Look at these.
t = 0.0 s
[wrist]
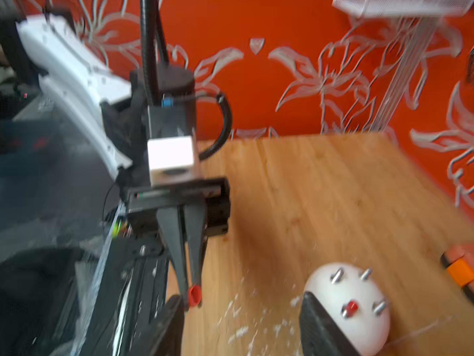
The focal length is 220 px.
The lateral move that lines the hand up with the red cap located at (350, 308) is 0.133 m right.
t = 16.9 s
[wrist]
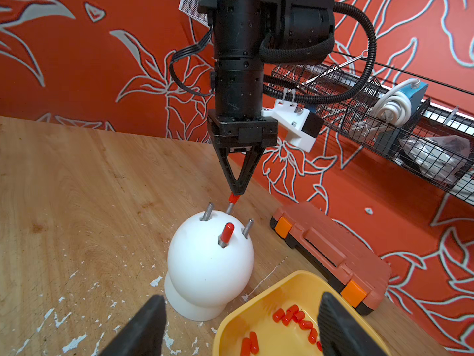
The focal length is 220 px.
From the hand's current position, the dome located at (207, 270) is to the left.
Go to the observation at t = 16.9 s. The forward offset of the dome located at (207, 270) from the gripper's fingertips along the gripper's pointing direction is 0.123 m.
